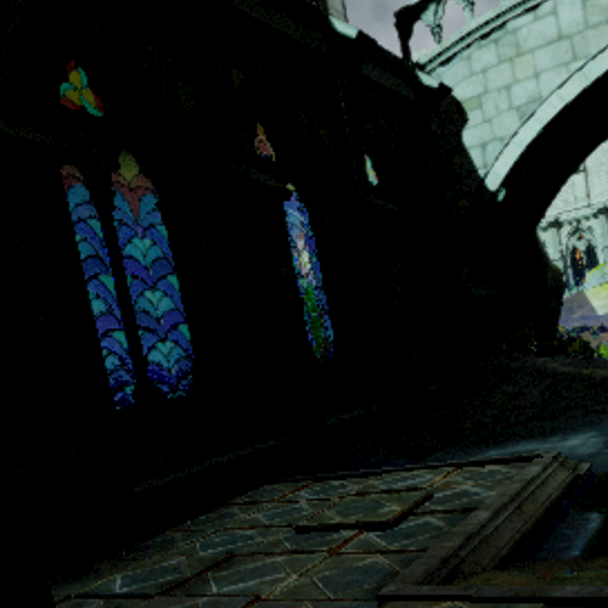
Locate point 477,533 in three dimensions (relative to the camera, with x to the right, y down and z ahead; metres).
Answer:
(1.06, 1.41, 4.15)

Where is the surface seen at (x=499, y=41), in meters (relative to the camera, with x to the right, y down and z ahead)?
(3.63, -4.65, 14.11)

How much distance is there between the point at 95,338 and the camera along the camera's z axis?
5.96 m

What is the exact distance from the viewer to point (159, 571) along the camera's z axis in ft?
15.6

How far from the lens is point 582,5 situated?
13329mm

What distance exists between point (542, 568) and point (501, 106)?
11668 millimetres

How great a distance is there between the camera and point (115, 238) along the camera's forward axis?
7.62 meters

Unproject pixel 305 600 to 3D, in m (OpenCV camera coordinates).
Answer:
(0.01, 1.58, 3.58)

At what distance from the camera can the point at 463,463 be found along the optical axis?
645 centimetres

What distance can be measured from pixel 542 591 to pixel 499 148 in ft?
40.0

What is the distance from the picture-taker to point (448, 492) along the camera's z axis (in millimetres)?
5397

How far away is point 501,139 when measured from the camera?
46.2 ft

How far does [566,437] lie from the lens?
865 cm

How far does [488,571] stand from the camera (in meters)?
3.61
